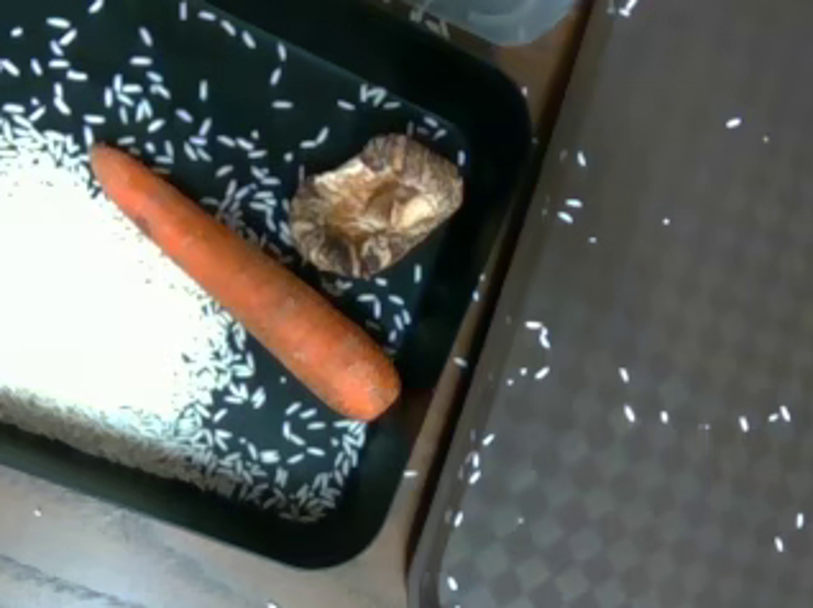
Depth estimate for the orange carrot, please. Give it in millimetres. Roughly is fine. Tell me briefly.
Looks like 289 mm.
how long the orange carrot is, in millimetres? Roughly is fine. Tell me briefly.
I'd put the orange carrot at 132 mm.
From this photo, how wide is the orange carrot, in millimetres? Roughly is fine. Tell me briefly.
I'd estimate 22 mm.
